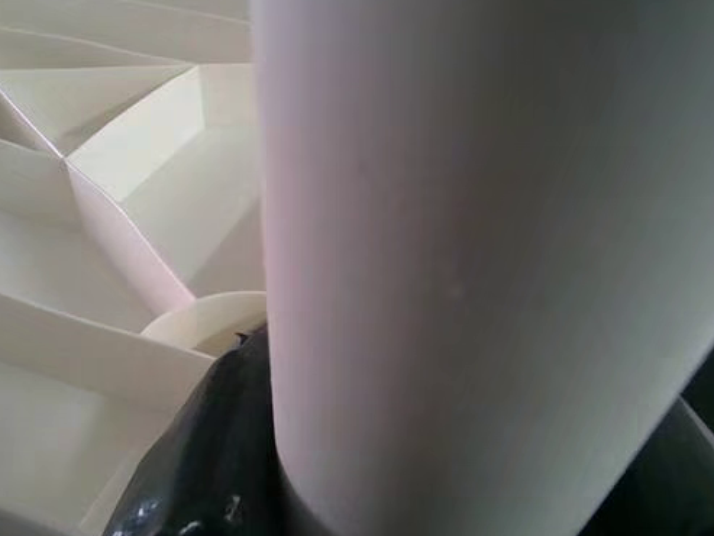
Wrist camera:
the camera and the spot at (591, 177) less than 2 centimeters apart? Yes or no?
no
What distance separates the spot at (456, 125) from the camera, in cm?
4.4 centimeters
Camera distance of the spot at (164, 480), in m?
0.059 meters
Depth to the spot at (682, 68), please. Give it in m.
0.040 meters
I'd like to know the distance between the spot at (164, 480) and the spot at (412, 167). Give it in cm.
4.0 centimeters
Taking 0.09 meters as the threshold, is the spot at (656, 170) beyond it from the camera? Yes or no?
no
